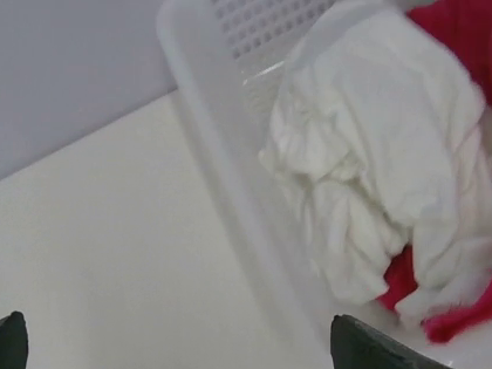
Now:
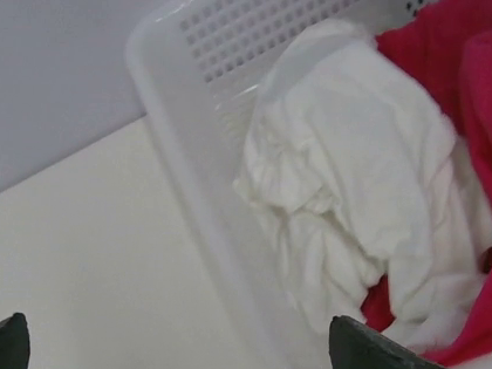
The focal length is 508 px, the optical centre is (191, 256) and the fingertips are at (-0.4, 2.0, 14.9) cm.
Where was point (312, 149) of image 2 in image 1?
[340, 115]
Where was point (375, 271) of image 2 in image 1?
[399, 239]
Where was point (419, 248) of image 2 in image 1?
[445, 213]
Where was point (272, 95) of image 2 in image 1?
[300, 63]
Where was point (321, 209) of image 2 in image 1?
[346, 176]
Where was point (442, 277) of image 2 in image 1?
[467, 240]
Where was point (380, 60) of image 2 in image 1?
[409, 27]
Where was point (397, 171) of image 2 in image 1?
[425, 137]
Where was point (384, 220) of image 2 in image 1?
[410, 185]
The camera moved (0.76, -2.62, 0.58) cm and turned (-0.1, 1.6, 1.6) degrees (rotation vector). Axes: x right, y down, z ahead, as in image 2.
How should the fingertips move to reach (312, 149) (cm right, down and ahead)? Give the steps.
Same point in image 1: (340, 115)
Lens distortion: small
Without the rotation = (340, 115) rotated by (0.1, -1.6, -1.6) degrees = (321, 111)
Parallax in y = 111 - 149 = -38 px
Pixels from centre = 111 - 256 = -145 px
Depth = (focal length · move down - pixels from centre · move ahead) / parallax = (508 · (-2.62) - (-145) · 0.58) / (-38) = (-1330.96 - (-84.1)) / (-38) = -1246.86 / (-38) = 32.8 cm
Right of the camera = (x - centre x) · depth / focal length = (312 - 191) · 32.8 / 508 = 7.8 cm
Down from the camera = (y - centre y) · depth / focal length = (149 - 256) · 32.8 / 508 = -6.9 cm
Offset = (right, down, depth) - fingertips = (7.8, -6.9, 32.8) - (-0.4, 2.0, 14.9) = (8.2, -8.9, 17.9) cm
Between the fingers? no
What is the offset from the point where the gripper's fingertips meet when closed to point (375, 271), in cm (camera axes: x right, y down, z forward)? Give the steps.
Same point in image 1: (399, 239)
Lens distortion: small
Without the rotation = (399, 239) rotated by (0.1, -1.6, -1.6) degrees = (382, 233)
Parallax in y = 233 - 271 = -38 px
Pixels from centre = 233 - 256 = -23 px
Depth = (focal length · move down - pixels from centre · move ahead) / parallax = (508 · (-2.62) - (-23) · 0.58) / (-38) = (-1330.96 - (-13.34)) / (-38) = -1317.62 / (-38) = 34.7 cm
Right of the camera = (x - centre x) · depth / focal length = (375 - 191) · 34.7 / 508 = 12.6 cm
Down from the camera = (y - centre y) · depth / focal length = (271 - 256) · 34.7 / 508 = 1.0 cm
Offset = (right, down, depth) - fingertips = (12.6, 1.0, 34.7) - (-0.4, 2.0, 14.9) = (13.0, -1.0, 19.8) cm
Between the fingers? no
